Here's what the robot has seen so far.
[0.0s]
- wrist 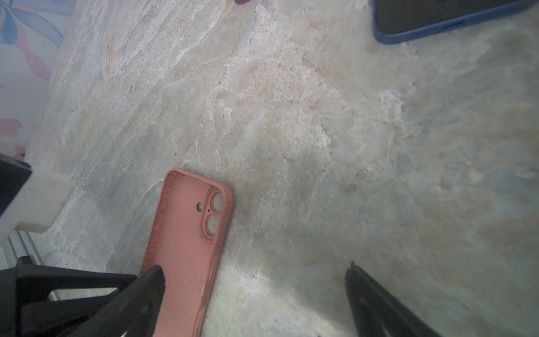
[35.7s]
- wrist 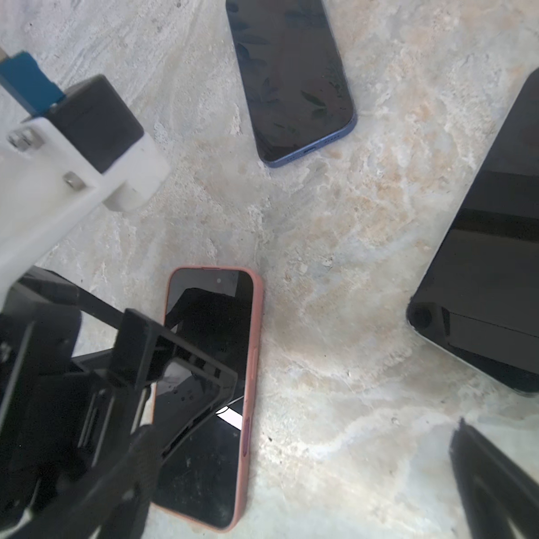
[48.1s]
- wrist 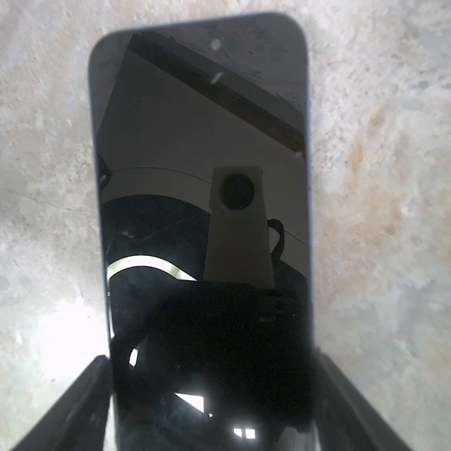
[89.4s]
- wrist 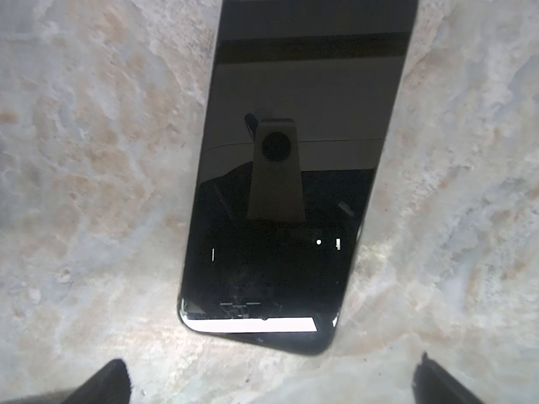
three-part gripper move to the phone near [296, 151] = 1cm right, 5cm up, 5cm forward
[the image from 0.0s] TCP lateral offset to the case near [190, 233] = 5cm left
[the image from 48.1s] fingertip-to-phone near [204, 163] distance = 7cm
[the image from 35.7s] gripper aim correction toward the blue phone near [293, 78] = 0cm left, 10cm up
